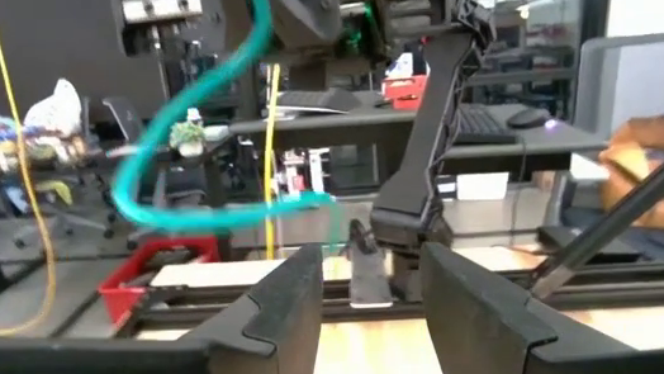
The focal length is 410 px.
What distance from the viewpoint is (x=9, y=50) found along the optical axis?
303.4cm

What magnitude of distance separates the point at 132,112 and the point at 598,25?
3.387 meters

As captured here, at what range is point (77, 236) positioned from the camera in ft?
10.191

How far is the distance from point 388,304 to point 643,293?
0.317 m

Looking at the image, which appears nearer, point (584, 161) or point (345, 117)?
point (345, 117)

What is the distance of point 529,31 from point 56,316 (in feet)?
12.611

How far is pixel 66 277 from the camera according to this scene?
2.471 metres

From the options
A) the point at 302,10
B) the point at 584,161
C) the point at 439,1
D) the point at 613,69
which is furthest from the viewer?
the point at 613,69

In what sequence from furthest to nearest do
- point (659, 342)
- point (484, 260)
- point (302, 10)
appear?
1. point (484, 260)
2. point (659, 342)
3. point (302, 10)

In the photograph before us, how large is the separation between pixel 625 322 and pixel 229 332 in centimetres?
57.2

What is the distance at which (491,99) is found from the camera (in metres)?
3.553

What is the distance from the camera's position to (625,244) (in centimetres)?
60.2

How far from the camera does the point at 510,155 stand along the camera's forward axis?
32.77 inches

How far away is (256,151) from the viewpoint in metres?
0.979

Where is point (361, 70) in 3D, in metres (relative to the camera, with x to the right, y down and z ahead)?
(0.025, -0.099, 0.349)

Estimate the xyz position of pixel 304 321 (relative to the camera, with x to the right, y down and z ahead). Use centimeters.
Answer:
(-0.5, 2.5, 7.7)

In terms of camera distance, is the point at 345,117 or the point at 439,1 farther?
the point at 345,117

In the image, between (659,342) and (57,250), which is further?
(57,250)

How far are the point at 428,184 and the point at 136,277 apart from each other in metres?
2.027

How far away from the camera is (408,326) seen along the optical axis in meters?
0.506

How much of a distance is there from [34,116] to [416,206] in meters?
3.073

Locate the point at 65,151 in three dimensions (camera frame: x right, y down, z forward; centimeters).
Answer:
(-124.3, -16.5, 187.0)

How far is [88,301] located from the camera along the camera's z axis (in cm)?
218.9
